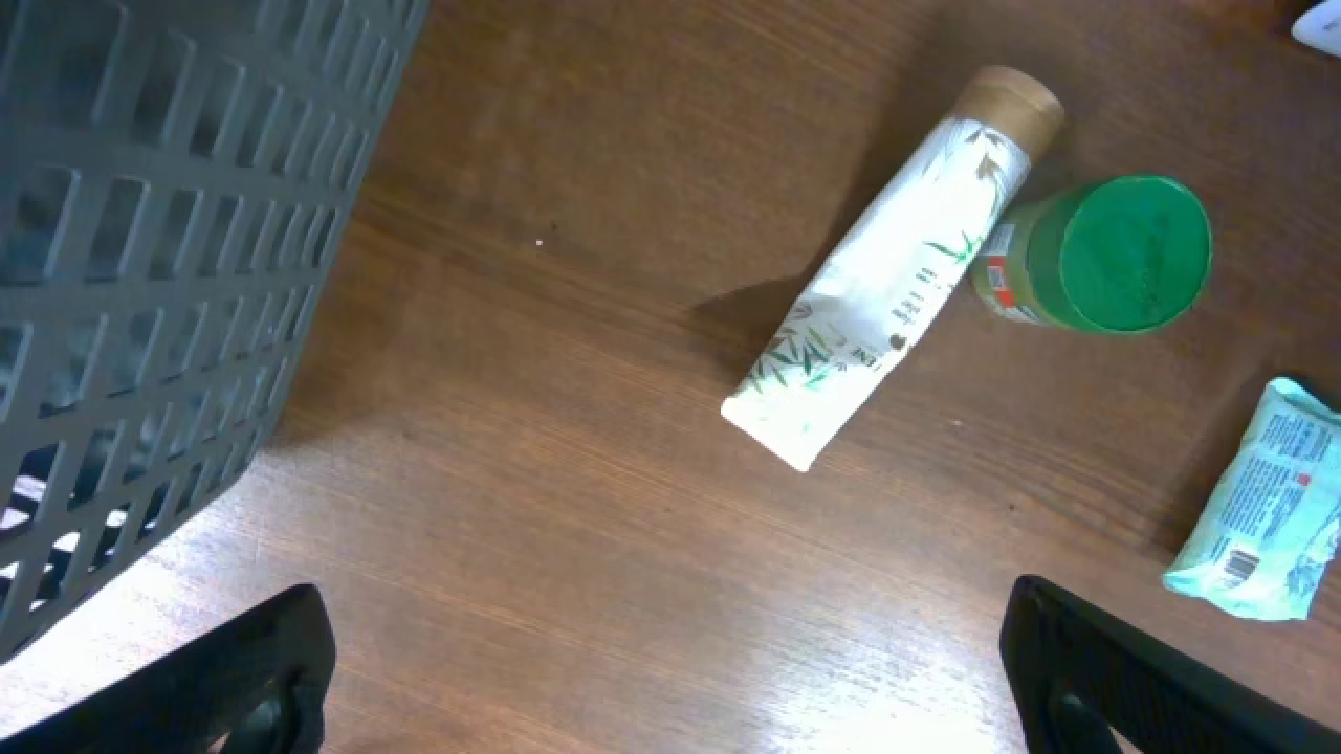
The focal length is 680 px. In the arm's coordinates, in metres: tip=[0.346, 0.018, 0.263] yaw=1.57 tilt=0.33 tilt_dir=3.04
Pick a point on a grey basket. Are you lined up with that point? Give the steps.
Grey basket: pixel (193, 112)
Where the gripper would land: (651, 377)
Offset right in the image ≈ -0.122 m
Offset up in the image ≈ 0.092 m
Image right, in the arm's axes = (cos(yaw), sin(yaw)) = (cos(1.57), sin(1.57)) = (0.001, 1.000)
Image up, in the arm's axes = (-sin(yaw), cos(yaw)) = (-1.000, 0.001)
Move = offset right × image right + offset up × image up = -0.122 × (0.001, 1.000) + 0.092 × (-1.000, 0.001) = (-0.092, -0.122) m
Goal = tip + move = (0.346, 0.018) + (-0.092, -0.122) = (0.254, -0.104) m
Length of the move = √((-0.092)² + (-0.122)²) = 0.153 m
Lined up (within 0.02 m)? 0.153 ≥ 0.02, so no
